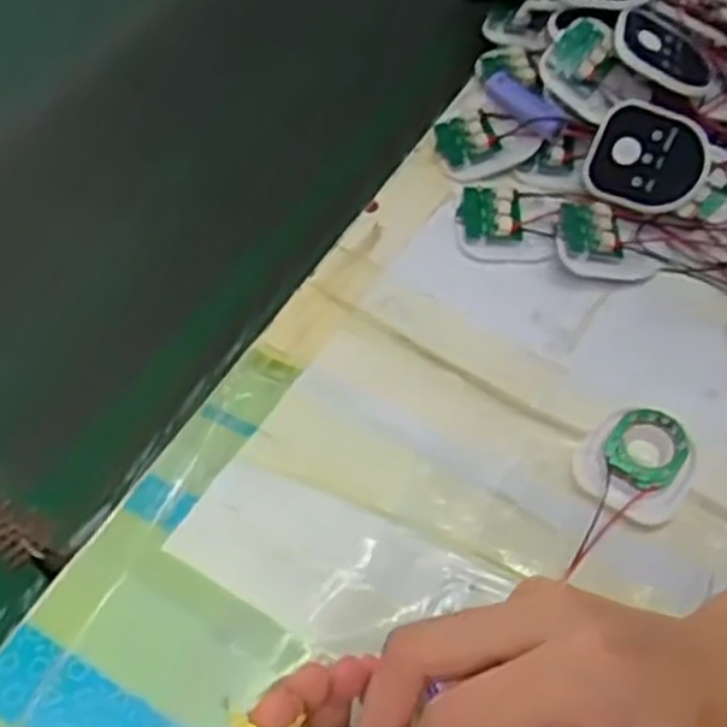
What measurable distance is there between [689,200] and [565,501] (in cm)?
17.0

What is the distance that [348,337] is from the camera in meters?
0.444

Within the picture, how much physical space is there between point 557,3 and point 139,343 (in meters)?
0.329

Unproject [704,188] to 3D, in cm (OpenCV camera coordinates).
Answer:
(16.6, -8.5, 46.3)

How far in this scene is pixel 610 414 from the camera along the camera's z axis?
42.4 cm

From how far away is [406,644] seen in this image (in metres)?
0.264

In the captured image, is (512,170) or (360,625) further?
(512,170)

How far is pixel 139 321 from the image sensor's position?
619 mm

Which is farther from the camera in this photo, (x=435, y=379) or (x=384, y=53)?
(x=384, y=53)

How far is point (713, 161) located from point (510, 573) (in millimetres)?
230

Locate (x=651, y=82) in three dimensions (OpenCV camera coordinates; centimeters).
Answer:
(14.4, -14.0, 47.8)

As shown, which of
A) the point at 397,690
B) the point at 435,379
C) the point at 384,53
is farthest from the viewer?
the point at 384,53

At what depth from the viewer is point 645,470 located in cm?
39.7

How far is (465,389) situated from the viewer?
0.430 m

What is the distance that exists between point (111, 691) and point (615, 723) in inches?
7.66

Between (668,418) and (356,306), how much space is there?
15.3cm

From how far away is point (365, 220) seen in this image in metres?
0.485

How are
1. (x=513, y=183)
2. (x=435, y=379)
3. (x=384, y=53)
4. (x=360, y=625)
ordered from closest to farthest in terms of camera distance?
(x=360, y=625) < (x=435, y=379) < (x=513, y=183) < (x=384, y=53)

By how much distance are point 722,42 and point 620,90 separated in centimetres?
8.4

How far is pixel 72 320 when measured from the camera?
62.8cm

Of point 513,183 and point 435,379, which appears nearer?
point 435,379

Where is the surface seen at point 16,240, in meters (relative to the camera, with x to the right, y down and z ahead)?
(-0.224, -0.079, 0.613)

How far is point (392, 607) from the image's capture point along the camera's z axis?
372mm
